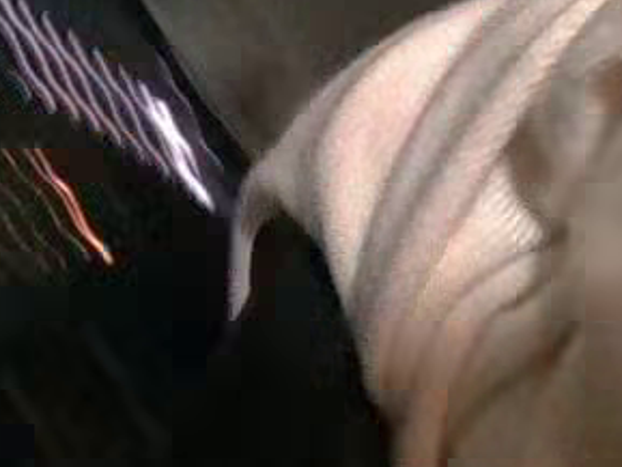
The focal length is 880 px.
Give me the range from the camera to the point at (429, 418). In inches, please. Depth: 2.6 inches.
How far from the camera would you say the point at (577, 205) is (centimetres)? Its depth is about 6.6 centimetres.
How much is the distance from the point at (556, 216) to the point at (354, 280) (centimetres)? About 1.7 centimetres apart.
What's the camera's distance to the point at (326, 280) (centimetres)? It's about 7.5 centimetres away.
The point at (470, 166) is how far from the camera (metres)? 0.070 metres or so.
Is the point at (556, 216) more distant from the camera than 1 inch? Yes
